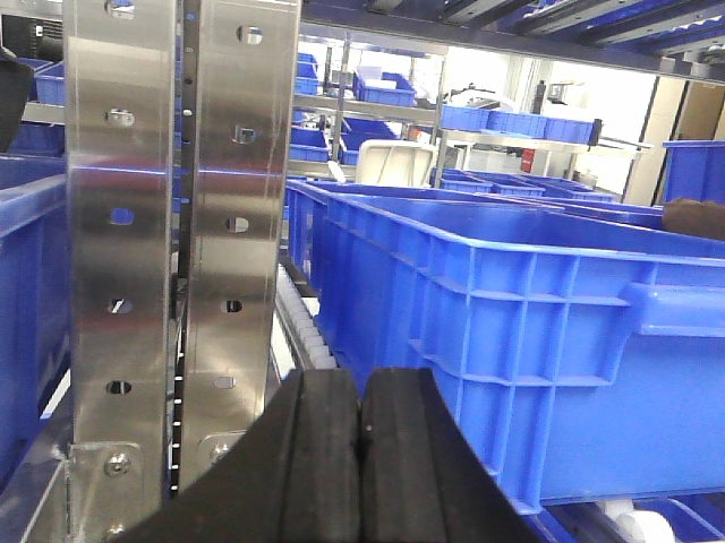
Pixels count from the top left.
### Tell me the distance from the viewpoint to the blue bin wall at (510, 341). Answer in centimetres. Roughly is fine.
32cm from the camera.

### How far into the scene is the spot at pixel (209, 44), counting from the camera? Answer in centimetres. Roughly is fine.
The camera is 28cm from the spot at pixel (209, 44).

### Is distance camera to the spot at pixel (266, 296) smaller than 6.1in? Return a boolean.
false

